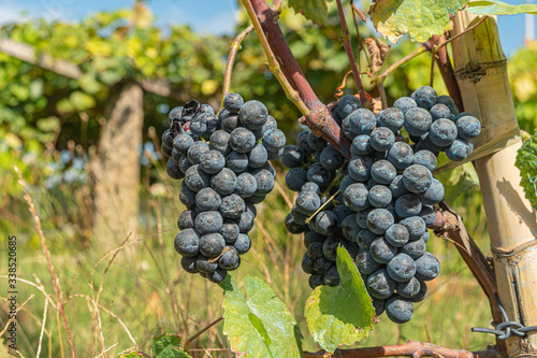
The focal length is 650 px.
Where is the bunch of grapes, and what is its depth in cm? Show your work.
Location: (378, 194)
Endpoints: (337, 284), (419, 88)
Apparent size = √((419 − 337)² + (284 − 88)²) = 212 px
True size ≈ 15.8 cm
Distance = focal length × true size / apparent size = 650 × 15.8 / 212 = 48.4 cm
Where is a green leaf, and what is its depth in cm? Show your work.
Location: (340, 309)
Endpoints: (331, 352), (348, 253)
Apparent size = √((348 − 331)² + (352 − 253)²) = 100 px
True size ≈ 7.5 cm
Distance = focal length × true size / apparent size = 650 × 7.5 / 100 = 48.8 cm
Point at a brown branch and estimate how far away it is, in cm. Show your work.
Location: (405, 352)
Endpoints: (302, 356), (495, 352)
Apparent size = √((495 − 302)² + (356 − 352)²) = 193 px
True size ≈ 16.0 cm
Distance = focal length × true size / apparent size = 650 × 16.0 / 193 = 53.9 cm
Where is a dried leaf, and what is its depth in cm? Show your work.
Location: (374, 55)
Endpoints: (369, 38), (377, 71)
Apparent size = √((377 − 369)² + (71 − 38)²) = 34 px
True size ≈ 3.2 cm
Distance = focal length × true size / apparent size = 650 × 3.2 / 34 = 61.2 cm
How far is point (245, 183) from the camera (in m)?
0.481
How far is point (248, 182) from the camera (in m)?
0.482
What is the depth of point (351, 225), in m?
0.498
